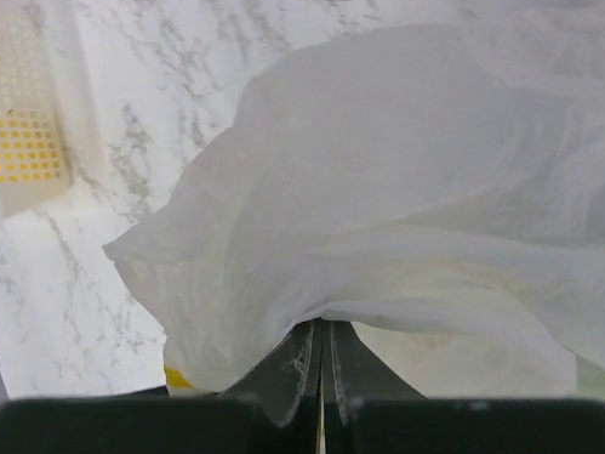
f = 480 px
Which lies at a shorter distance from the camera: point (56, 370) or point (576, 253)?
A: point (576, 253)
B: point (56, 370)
A
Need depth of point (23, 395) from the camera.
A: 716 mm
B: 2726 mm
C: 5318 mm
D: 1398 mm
A
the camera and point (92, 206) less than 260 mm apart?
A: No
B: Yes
A
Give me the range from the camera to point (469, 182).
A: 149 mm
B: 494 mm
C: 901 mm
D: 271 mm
D
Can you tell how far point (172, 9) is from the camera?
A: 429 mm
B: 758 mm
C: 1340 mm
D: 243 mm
A
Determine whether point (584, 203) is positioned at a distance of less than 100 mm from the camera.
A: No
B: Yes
A
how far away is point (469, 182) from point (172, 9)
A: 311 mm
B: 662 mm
A
